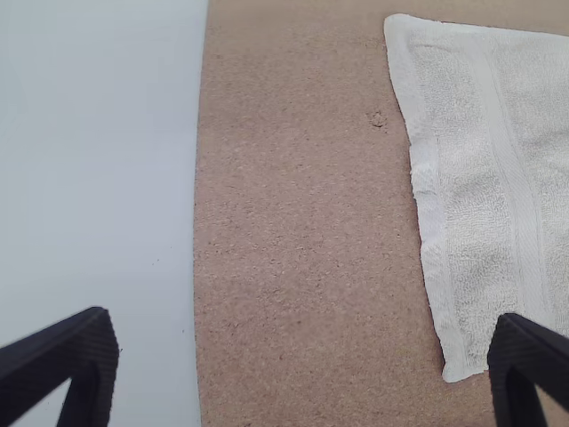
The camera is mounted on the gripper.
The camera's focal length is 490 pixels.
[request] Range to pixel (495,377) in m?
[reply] 0.093
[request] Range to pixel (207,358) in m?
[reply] 0.266
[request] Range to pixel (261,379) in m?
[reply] 0.263
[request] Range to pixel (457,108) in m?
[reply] 0.330
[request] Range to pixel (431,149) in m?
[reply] 0.317
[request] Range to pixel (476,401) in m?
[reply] 0.261
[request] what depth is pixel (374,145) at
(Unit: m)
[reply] 0.317
